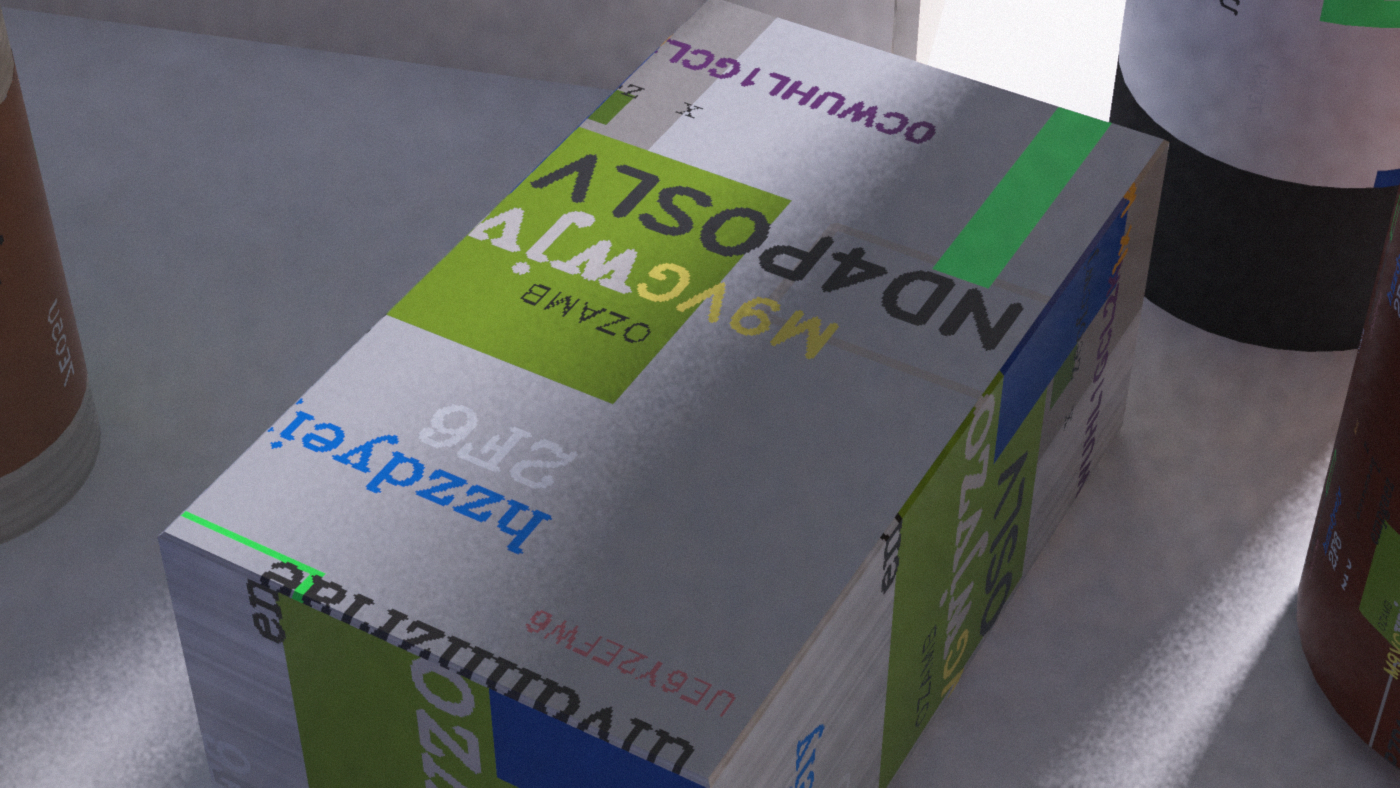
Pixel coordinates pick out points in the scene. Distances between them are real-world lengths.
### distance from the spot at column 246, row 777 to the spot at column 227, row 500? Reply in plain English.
The distance separating the spot at column 246, row 777 and the spot at column 227, row 500 is roughly 51 millimetres.

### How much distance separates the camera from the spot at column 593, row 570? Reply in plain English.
The z-distance from the camera to the spot at column 593, row 570 is 325 millimetres.

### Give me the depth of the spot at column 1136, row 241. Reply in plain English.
Looking through the camera, the spot at column 1136, row 241 is about 402 millimetres away.

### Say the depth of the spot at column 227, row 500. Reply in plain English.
The camera is separated from the spot at column 227, row 500 by 335 millimetres.

